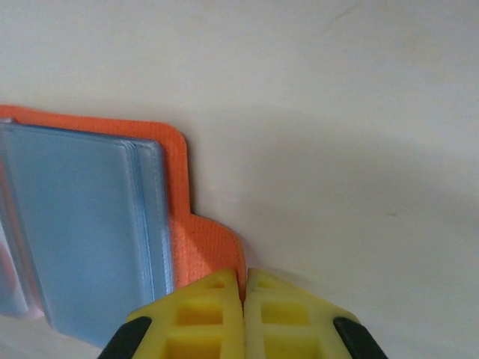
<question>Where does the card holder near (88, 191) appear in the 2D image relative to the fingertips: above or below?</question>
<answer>above</answer>
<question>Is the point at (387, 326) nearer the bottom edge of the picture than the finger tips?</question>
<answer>yes</answer>
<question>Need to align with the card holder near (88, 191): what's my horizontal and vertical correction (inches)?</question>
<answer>left by 2.0 inches, up by 1.0 inches</answer>
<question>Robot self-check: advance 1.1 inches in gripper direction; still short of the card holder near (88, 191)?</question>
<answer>no</answer>
